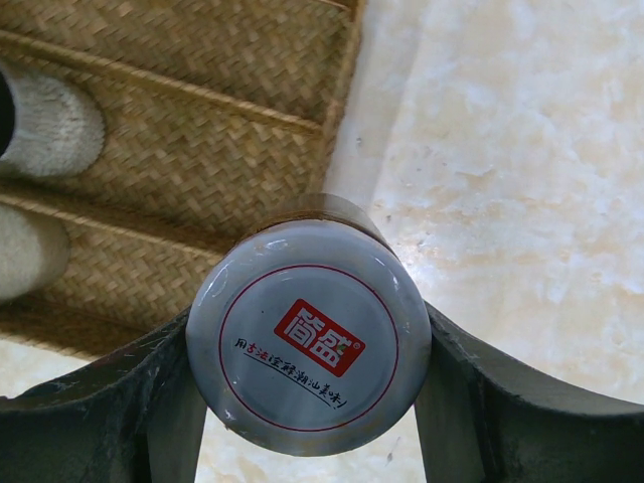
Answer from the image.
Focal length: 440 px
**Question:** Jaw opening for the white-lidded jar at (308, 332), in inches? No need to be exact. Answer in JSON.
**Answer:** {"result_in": 2}

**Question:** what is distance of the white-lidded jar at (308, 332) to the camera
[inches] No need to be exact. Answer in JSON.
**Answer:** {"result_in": 4}

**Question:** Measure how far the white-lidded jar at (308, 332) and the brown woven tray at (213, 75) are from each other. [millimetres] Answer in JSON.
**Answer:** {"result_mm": 240}

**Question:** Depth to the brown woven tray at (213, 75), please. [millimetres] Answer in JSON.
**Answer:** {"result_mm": 291}

